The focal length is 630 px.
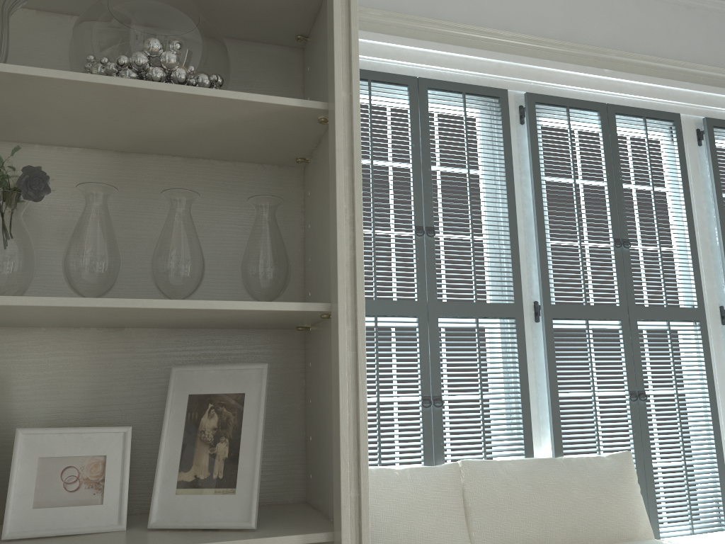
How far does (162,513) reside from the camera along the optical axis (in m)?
1.16

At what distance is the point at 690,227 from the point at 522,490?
60.7 inches

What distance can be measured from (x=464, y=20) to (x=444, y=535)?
215 cm

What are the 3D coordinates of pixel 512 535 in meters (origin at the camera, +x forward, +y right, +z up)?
(2.24, 0.53, -0.94)

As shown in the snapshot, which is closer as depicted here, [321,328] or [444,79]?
[321,328]

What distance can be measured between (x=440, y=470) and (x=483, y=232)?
1.02m

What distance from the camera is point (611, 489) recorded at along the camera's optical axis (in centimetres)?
242

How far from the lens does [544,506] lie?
2.31 metres

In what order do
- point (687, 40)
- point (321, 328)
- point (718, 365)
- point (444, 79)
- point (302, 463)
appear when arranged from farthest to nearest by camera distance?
point (687, 40) > point (718, 365) > point (444, 79) > point (302, 463) > point (321, 328)

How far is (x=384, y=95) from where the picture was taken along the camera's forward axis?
268 centimetres

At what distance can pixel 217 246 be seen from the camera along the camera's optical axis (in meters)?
1.48

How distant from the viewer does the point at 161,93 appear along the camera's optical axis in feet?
3.86

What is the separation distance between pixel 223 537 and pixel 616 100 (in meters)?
2.75

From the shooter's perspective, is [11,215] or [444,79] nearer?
[11,215]

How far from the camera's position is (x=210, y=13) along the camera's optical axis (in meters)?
1.48

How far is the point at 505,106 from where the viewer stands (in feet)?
9.10

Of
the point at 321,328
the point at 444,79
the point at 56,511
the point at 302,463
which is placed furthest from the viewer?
the point at 444,79

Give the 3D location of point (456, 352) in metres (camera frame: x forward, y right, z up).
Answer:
(2.49, 0.37, -0.32)

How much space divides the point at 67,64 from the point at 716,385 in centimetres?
292

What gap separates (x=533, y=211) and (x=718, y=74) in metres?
1.41

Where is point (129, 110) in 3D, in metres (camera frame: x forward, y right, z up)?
(1.24, -0.46, 0.32)

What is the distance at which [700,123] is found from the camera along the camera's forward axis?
319cm
